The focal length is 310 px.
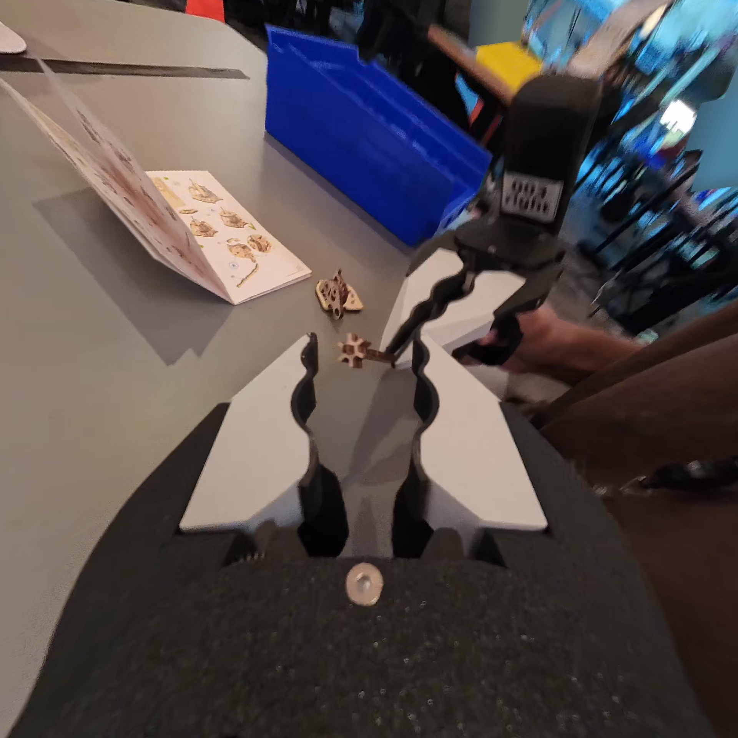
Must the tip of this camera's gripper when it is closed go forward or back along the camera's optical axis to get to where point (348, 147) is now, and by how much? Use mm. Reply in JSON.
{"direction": "forward", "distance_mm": 238}

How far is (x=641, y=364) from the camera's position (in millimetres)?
276

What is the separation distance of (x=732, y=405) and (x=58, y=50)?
694mm

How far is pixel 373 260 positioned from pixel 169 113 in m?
0.293

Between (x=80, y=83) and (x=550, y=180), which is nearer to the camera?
(x=550, y=180)

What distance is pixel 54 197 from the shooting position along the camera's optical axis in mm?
241

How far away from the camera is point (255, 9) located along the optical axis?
239.4cm

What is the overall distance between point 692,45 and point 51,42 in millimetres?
6559

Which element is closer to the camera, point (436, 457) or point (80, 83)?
point (436, 457)

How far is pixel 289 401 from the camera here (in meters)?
0.094

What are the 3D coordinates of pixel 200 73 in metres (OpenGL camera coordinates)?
(-0.247, 0.433, -0.454)

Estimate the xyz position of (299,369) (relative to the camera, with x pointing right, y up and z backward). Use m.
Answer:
(-0.024, 0.000, -0.108)

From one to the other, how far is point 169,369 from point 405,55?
7.204 ft

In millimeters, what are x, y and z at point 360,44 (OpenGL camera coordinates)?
(-44, 1746, -1664)

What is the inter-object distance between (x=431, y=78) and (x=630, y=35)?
3.510 ft

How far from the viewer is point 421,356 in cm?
12.7

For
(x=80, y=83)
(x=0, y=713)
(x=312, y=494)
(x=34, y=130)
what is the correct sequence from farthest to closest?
(x=80, y=83) > (x=34, y=130) > (x=0, y=713) > (x=312, y=494)

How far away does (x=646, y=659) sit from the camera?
4.5 centimetres

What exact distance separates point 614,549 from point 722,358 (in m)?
0.247

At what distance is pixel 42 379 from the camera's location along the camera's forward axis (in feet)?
0.576

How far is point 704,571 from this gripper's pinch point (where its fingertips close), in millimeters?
224

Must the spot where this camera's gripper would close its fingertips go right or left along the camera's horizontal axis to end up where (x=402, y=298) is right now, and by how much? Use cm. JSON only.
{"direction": "right", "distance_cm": 2.1}

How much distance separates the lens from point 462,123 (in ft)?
6.058

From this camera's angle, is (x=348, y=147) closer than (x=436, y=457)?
No

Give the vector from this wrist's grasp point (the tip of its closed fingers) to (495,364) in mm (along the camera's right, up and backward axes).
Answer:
(107, -11, -109)

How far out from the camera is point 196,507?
0.213 feet

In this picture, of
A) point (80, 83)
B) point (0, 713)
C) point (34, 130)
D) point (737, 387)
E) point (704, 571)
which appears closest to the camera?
point (0, 713)
